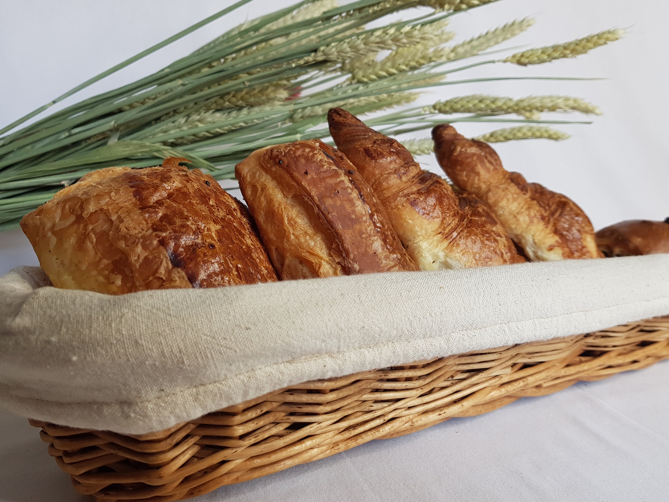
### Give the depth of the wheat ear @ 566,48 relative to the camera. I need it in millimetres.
440

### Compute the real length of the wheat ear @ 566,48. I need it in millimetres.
75

